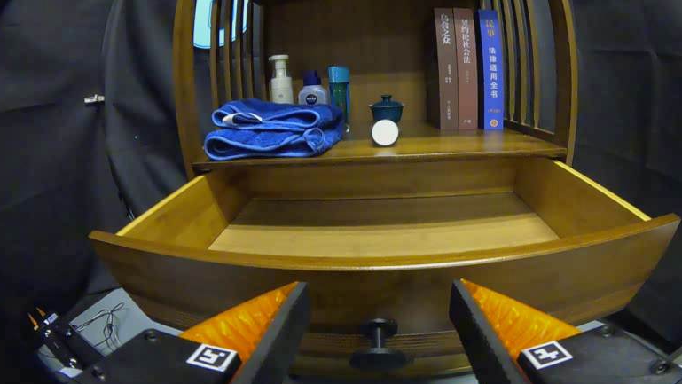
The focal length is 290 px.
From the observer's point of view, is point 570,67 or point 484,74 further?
point 484,74

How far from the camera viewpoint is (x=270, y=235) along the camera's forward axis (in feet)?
1.32

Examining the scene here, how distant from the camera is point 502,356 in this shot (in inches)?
2.67

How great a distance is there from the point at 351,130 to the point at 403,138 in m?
0.13

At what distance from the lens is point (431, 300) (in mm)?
151

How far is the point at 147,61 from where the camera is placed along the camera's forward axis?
0.89 meters

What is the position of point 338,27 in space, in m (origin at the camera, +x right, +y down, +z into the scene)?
(-0.020, -0.441, 0.583)

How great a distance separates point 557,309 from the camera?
0.482 ft

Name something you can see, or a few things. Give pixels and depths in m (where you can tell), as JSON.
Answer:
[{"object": "round knob", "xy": [379, 341]}, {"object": "folded blue towel", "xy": [275, 121], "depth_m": 0.382}, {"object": "small lidded cup", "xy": [387, 108], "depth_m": 0.534}]

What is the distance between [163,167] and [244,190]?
90.4 centimetres

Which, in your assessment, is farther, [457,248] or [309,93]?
[309,93]

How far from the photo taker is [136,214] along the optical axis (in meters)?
1.15

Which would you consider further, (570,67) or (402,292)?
(570,67)

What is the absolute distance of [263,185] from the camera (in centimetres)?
50.0

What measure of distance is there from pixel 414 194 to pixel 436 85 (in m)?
0.24

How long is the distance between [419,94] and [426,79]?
0.05 m

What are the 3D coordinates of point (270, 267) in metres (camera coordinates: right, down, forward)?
(-0.041, 0.049, 0.156)

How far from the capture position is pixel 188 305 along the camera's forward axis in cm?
18.4
